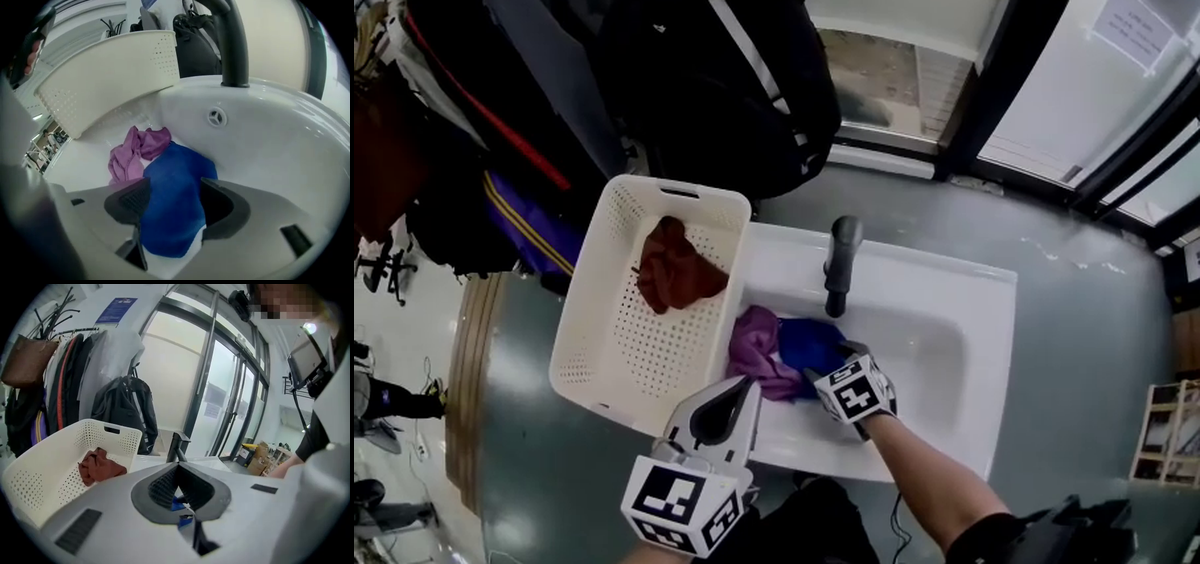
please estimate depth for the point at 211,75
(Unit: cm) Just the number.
16.1

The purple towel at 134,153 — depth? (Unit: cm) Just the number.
14.9

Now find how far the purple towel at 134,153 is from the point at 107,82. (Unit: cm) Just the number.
15.0

